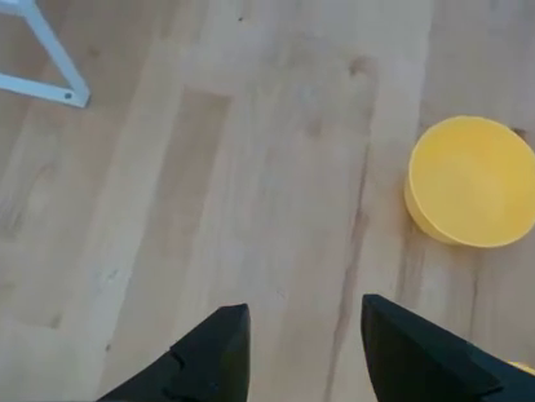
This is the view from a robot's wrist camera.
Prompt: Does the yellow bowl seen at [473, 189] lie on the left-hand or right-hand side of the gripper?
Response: right

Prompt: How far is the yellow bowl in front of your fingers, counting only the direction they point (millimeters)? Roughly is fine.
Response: ~293 mm

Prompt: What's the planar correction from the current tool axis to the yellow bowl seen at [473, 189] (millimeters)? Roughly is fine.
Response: right 189 mm / down 38 mm

